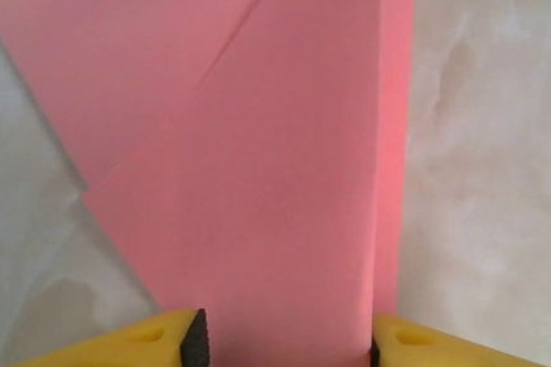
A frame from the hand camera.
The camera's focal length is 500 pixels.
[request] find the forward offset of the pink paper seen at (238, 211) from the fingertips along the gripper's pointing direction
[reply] The fingertips would draw even with the pink paper seen at (238, 211) after a forward move of 2.1 centimetres.
